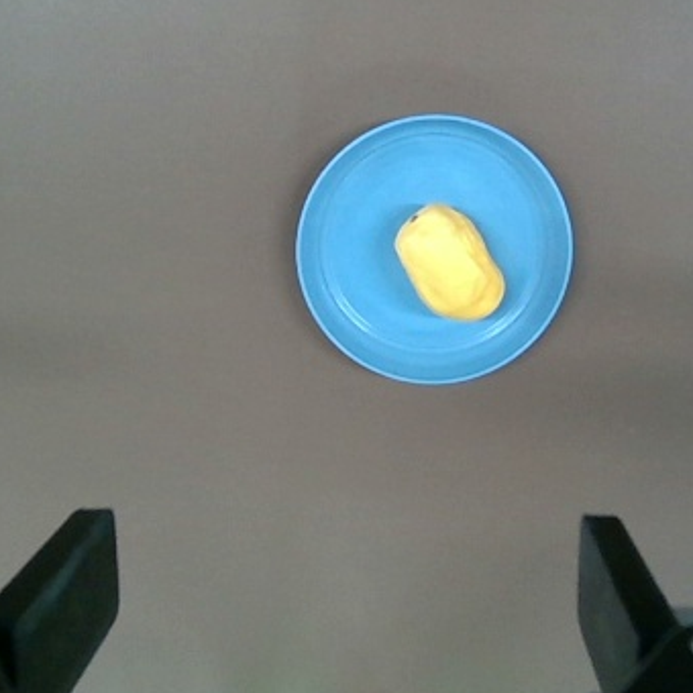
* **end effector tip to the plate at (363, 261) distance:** 16.7 in.
